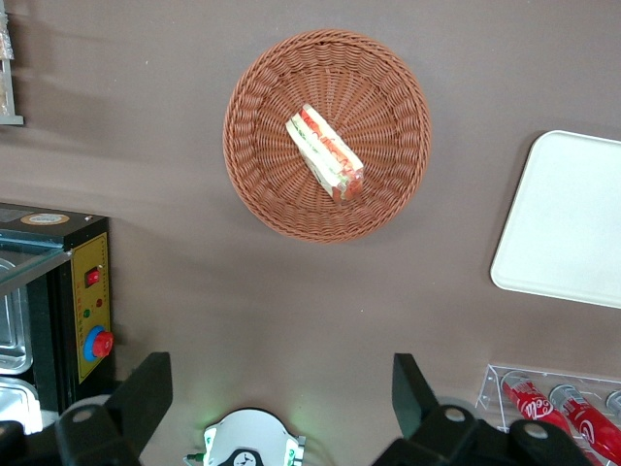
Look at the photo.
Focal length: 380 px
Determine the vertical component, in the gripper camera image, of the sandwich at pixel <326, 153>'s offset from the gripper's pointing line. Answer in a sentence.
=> That's 106 mm up, gripper frame.
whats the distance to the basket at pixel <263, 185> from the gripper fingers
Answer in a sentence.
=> It measures 446 mm.
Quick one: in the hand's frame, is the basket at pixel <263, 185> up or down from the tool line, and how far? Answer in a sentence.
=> You'd move 62 mm up.
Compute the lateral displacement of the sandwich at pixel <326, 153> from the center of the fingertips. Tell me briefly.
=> Around 31 mm to the right.
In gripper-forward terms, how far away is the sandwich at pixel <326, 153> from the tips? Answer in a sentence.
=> The sandwich at pixel <326, 153> is 346 mm ahead.
